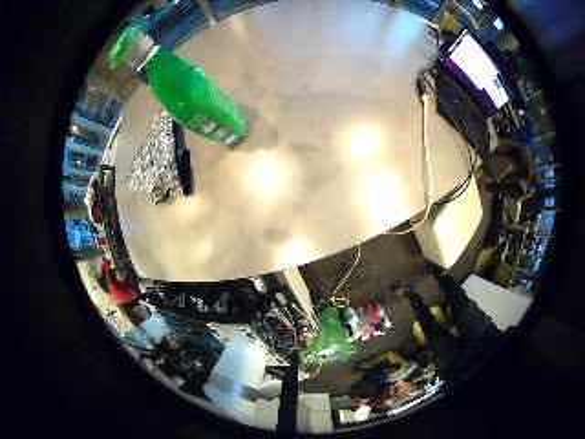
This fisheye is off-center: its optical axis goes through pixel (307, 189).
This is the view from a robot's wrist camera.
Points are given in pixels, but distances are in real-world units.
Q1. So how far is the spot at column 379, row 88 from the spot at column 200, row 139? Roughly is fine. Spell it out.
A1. forty-two centimetres

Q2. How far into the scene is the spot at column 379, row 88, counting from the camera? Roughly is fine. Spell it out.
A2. twenty-six centimetres

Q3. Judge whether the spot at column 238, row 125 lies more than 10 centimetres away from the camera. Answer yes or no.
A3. yes

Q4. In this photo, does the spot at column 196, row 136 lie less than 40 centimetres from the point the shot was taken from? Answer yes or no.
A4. yes

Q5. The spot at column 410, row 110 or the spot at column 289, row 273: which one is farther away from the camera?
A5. the spot at column 289, row 273

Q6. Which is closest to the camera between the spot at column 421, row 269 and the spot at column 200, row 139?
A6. the spot at column 200, row 139

